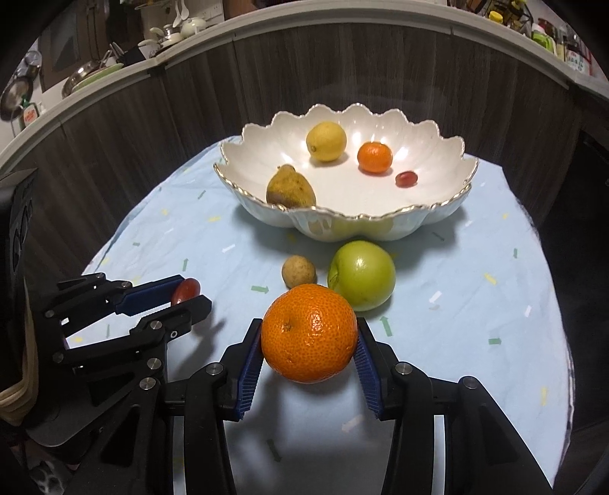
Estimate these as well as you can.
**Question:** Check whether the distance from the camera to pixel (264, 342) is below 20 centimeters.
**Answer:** yes

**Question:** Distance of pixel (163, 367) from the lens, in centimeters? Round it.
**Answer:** Approximately 8 centimeters.

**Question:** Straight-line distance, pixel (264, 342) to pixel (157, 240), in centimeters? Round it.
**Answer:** About 22 centimeters apart.

